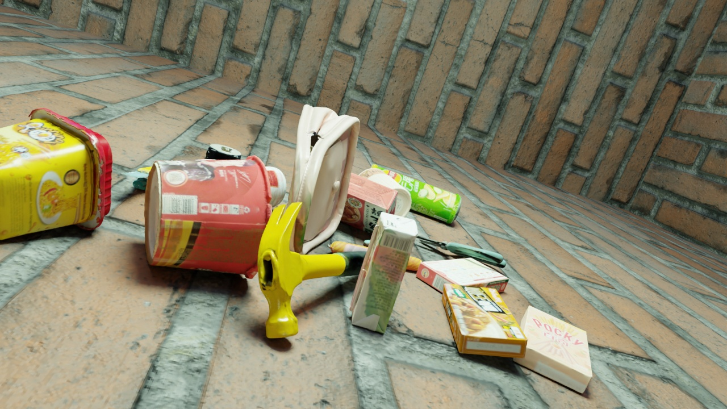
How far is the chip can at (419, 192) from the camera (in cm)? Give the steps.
Edge pixels: (371, 167), (461, 200)
True size parallel to the image plane: about 21.8 cm
Size in the image = sqrt((461 - 371)^2 + (200 - 167)^2) = 96 px
Focal length: about 520 px
Distance from the camera = focal length * true size / size in the image = 520 * 21.8 / 96 = 118.1 cm
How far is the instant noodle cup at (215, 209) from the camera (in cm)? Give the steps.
Edge pixels: (144, 215), (270, 215)
True size parallel to the image plane: about 13.6 cm
Size in the image = 270 - 144 = 126 px
Distance from the camera = focal length * true size / size in the image = 520 * 13.6 / 126 = 56.1 cm
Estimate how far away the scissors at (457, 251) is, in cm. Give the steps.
Edge pixels: (417, 238), (505, 261)
True size parallel to the image plane: about 16.5 cm
Size in the image = sqrt((505 - 417)^2 + (261 - 238)^2) = 91 px
Distance from the camera = focal length * true size / size in the image = 520 * 16.5 / 91 = 94.3 cm
